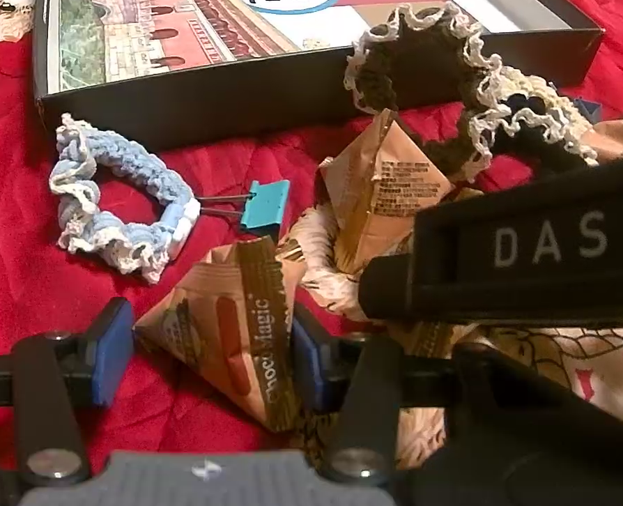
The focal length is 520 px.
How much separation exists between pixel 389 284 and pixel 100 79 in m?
0.187

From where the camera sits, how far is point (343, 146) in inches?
9.30

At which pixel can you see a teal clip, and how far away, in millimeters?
(267, 205), 202 millimeters

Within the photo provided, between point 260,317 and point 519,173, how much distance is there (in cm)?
16.3

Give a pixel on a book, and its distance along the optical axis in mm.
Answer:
[215,17], 278 mm

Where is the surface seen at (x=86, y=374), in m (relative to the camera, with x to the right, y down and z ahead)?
(-0.044, 0.026, 0.096)

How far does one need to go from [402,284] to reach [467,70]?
0.114 m

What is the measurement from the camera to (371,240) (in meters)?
0.189

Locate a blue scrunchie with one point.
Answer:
(111, 205)

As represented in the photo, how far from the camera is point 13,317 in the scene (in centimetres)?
15.3

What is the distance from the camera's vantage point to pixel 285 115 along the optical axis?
8.90 inches

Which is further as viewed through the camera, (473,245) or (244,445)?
(244,445)

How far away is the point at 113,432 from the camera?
140mm

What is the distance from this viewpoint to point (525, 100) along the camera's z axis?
22.7 cm

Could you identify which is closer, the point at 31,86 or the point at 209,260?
the point at 209,260

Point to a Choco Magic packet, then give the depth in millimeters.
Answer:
[236, 338], 130 millimeters

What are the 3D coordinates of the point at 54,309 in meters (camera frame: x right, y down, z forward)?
(-0.085, 0.021, 0.158)

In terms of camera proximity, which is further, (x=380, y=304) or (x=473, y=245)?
(x=380, y=304)

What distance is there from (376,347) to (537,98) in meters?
0.183

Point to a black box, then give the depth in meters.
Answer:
(285, 108), 0.223 meters

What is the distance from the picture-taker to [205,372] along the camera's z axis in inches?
5.43

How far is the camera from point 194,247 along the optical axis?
19.1cm
